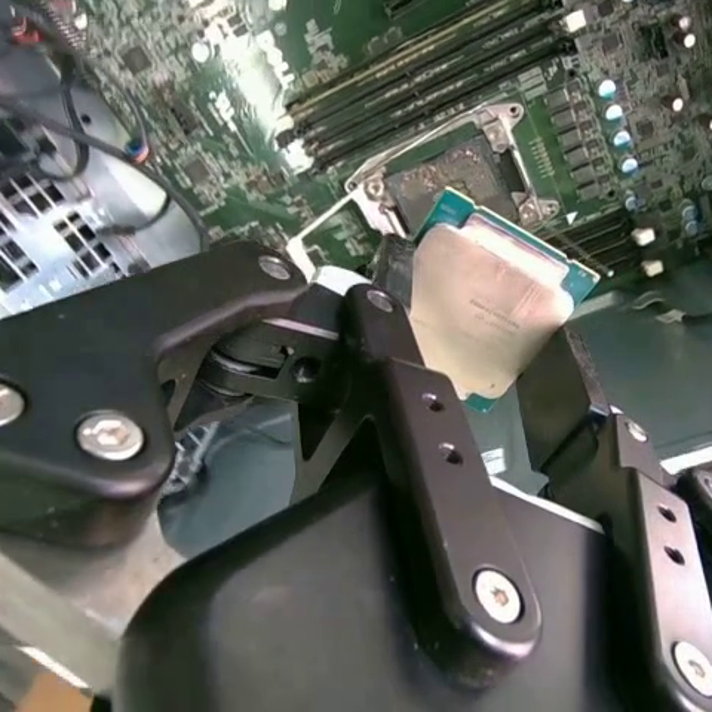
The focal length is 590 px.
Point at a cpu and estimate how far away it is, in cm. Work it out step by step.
Location: (488, 304)
Opposite edges: (412, 265), (543, 344)
Span in pixels = √((543 - 412)² + (344 - 265)²) = 153 px
Actual span ≈ 4.0 cm
Depth = focal length × actual span / span in pixels = 590 × 4.0 / 153 = 15.4 cm
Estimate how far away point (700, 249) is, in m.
0.33
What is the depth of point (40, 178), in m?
0.33
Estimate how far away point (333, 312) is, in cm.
11.0
